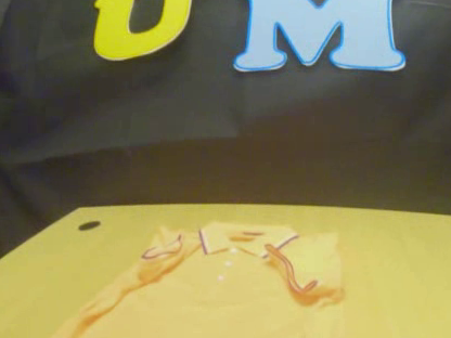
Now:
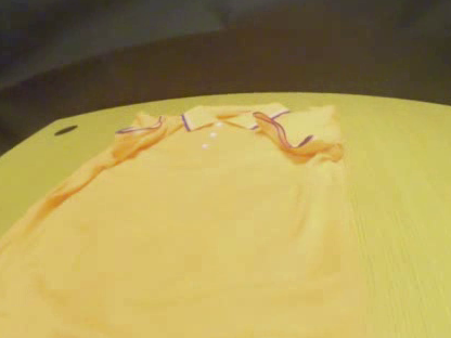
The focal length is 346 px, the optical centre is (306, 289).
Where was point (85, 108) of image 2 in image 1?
[107, 201]
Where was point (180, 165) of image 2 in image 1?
[200, 296]
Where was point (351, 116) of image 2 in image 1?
[354, 238]
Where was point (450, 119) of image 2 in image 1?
[447, 234]
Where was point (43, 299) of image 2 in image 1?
out of view
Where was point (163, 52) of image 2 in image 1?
[182, 155]
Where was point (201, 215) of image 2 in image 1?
out of view
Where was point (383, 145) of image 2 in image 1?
[380, 276]
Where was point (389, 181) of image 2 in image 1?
[382, 321]
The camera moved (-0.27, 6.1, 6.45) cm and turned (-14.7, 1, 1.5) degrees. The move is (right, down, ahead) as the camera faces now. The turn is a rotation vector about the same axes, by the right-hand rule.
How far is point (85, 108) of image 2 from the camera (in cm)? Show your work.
Same point in image 1: (107, 201)
Lens distortion: too large to triangulate
Estimated depth ≈ 56.6 cm
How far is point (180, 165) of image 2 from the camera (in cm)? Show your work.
Same point in image 1: (200, 296)
Lens distortion: too large to triangulate
Estimated depth ≈ 33.1 cm
